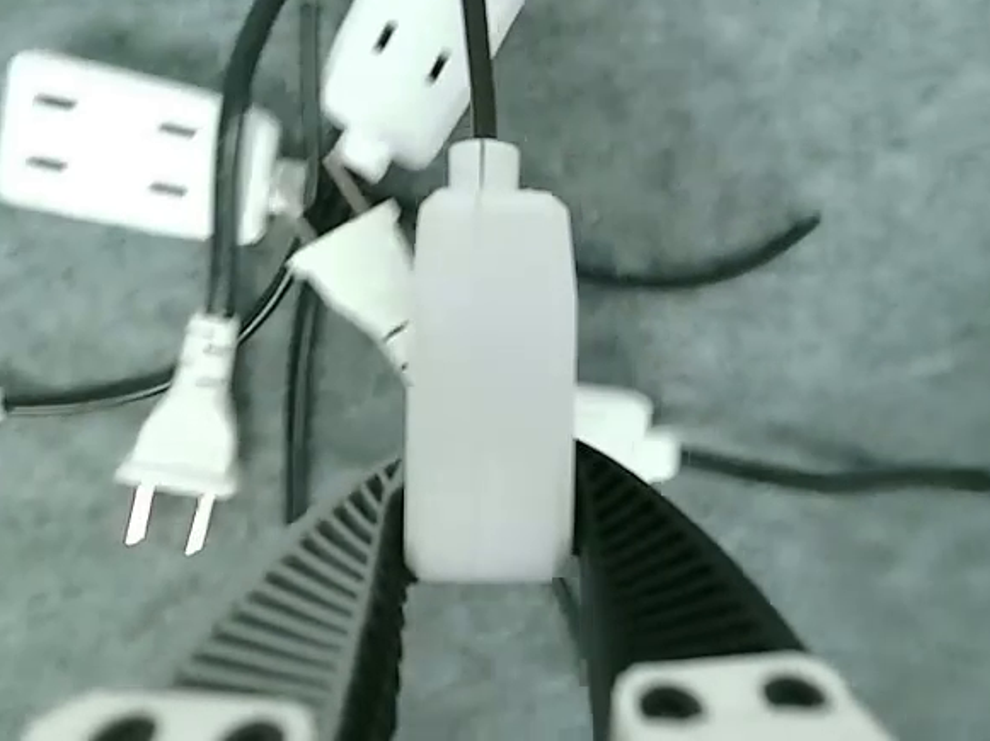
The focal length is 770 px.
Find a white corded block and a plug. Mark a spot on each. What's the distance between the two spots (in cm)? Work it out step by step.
White corded block: at (103, 143), depth ≈ 15.1 cm
Plug: at (186, 447), depth ≈ 16.5 cm
Gap in the image plane ≈ 6.2 cm
Depth gap = 16.5 − 15.1 = 1.4 cm
Total distance = √(gap in the image plane² + depth gap²) = √(6.2² + 1.4²) = 6.4 cm
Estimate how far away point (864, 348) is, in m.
0.201
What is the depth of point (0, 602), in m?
0.172
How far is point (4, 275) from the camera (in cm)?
16.8
